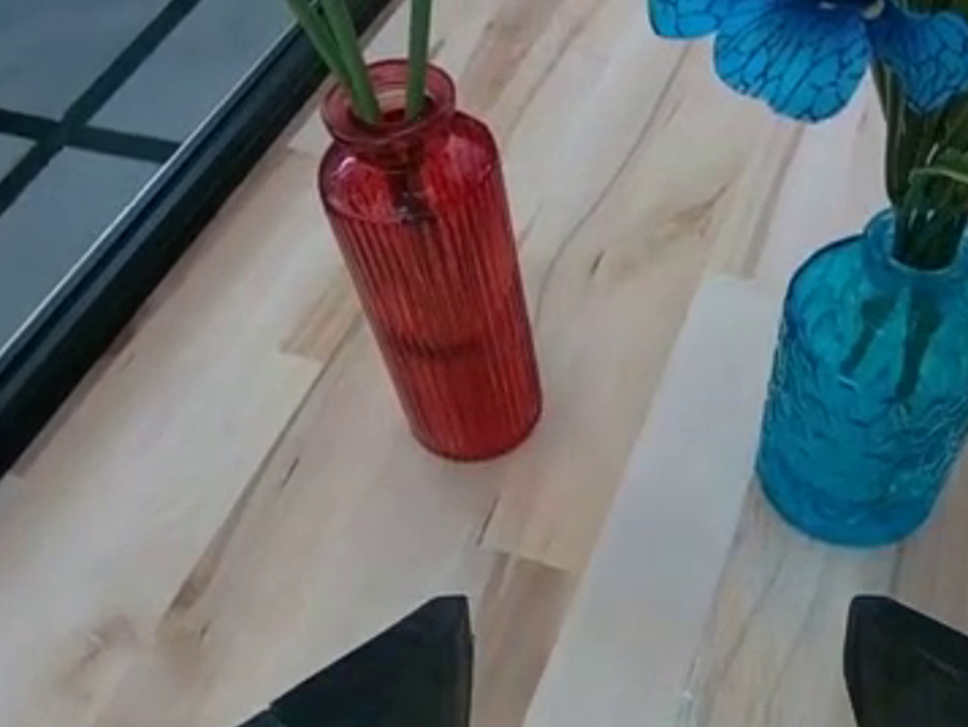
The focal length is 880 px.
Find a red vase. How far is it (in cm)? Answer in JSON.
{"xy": [410, 177], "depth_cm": 23.8}
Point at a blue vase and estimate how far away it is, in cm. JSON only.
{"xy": [898, 332], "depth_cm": 22.7}
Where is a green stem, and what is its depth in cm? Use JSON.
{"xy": [963, 166], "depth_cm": 17.2}
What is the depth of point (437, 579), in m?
0.30
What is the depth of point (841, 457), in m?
0.26
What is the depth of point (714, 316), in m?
0.35
